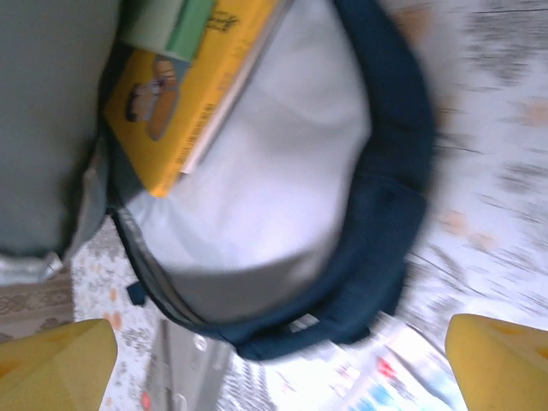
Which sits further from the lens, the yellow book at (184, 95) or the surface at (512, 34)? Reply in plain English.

Between the surface at (512, 34) and the yellow book at (184, 95), the greater distance from the camera belongs to the yellow book at (184, 95).

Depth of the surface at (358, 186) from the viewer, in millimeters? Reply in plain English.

The surface at (358, 186) is at a depth of 171 millimeters.

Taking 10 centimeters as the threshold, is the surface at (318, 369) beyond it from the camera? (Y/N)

Y.

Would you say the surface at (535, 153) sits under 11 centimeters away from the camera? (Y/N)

N.

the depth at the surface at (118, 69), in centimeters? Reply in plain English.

In camera coordinates, the surface at (118, 69) has a depth of 35.1 centimeters.

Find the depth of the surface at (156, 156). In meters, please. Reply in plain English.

In this image, the depth of the surface at (156, 156) is roughly 0.294 meters.

